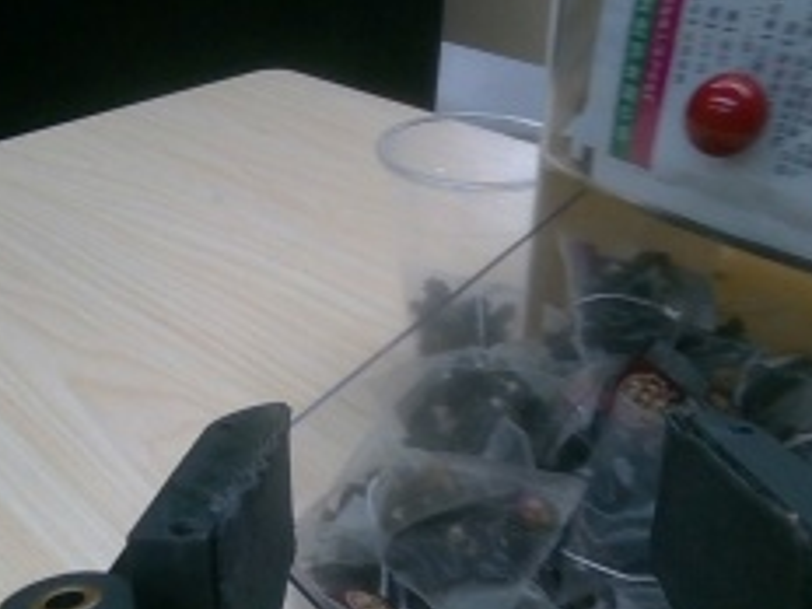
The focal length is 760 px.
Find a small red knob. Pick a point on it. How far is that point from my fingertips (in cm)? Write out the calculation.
Where the fingertips would meet: pixel (464, 450), depth ≈ 11.2 cm
Small red knob: pixel (729, 110), depth ≈ 16.3 cm
Forward = object depth - fingertip depth = 16.3 - 11.2 = 5.1 cm
Right of the fingertips ≈ 6.1 cm
Down from the fingertips ≈ -7.0 cm
Distance = √(forward² + right² + down²) = √(5.1² + 6.1² + (-7.0)²) = 10.6 cm
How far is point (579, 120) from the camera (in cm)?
21.0
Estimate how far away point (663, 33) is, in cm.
17.6
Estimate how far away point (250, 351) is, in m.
0.333
